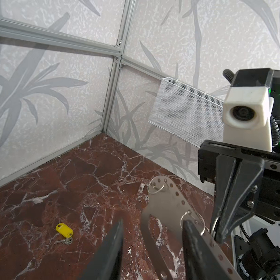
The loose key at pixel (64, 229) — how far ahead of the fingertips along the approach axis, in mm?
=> Around 211 millimeters forward.
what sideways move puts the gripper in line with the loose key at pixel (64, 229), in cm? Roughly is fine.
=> Approximately 23 centimeters to the left.
